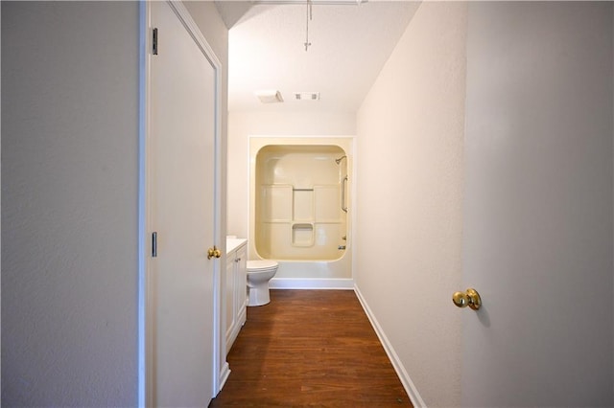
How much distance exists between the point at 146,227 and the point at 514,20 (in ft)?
3.79

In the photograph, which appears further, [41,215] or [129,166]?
[129,166]

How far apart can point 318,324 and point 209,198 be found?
1702 mm

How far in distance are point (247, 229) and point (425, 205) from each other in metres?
2.61

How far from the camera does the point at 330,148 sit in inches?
165

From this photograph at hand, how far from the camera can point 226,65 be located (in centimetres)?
168

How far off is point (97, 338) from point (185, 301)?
1.58 feet

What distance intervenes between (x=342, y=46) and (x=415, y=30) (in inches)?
22.7

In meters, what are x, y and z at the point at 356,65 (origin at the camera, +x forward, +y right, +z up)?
(2.22, 0.43, 1.21)

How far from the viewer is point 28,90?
0.52m

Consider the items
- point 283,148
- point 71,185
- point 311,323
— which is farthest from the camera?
point 283,148

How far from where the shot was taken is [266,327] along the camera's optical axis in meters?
2.38

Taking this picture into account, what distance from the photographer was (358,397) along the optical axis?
1520 mm

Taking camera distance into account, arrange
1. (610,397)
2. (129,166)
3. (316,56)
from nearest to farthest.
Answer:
(610,397) < (129,166) < (316,56)

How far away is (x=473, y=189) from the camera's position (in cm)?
74

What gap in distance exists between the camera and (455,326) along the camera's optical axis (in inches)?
43.0

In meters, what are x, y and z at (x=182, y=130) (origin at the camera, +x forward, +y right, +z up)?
(1.11, -0.54, 0.32)

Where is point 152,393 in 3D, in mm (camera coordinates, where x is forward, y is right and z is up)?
(891, -543, -664)

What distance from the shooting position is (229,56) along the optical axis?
6.98 ft

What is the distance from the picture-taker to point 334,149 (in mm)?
4238

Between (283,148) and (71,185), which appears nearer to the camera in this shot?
(71,185)

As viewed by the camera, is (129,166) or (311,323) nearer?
(129,166)

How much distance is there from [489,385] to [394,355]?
1.31 m
